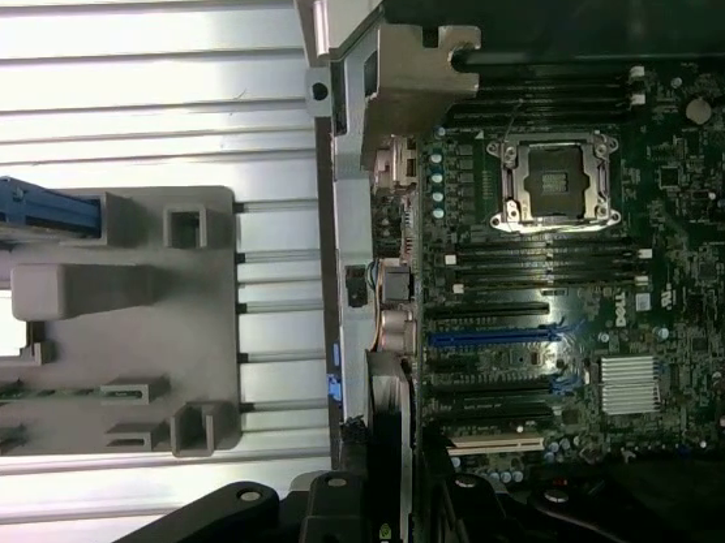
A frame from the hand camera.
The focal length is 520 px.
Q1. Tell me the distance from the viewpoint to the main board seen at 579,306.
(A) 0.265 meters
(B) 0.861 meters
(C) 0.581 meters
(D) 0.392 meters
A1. D

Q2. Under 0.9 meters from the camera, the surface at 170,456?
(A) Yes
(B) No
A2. A

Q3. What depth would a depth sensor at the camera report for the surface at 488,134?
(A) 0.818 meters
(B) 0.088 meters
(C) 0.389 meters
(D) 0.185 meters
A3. C

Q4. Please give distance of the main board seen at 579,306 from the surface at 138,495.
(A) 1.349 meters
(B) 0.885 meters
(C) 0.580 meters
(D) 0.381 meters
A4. D

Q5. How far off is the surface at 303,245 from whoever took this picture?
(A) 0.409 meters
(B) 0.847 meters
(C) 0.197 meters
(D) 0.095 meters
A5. A

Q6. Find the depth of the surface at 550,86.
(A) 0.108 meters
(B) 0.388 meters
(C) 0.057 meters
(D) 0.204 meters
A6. B

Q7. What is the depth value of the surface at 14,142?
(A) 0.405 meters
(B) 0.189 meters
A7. A

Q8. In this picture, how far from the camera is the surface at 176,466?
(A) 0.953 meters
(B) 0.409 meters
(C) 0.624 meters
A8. B

